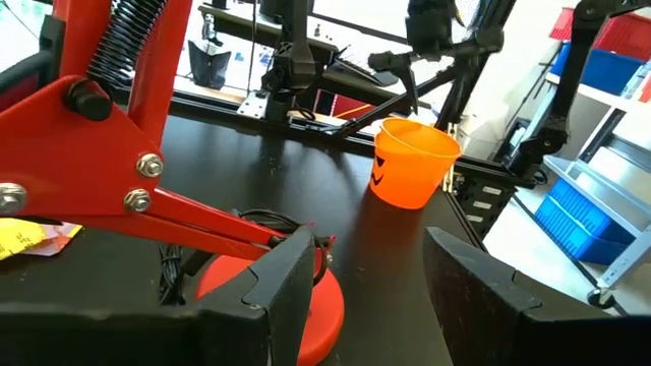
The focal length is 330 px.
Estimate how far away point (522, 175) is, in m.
0.795
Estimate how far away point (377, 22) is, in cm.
295.5
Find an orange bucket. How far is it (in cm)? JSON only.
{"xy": [399, 178], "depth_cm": 54.2}
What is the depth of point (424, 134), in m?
0.613
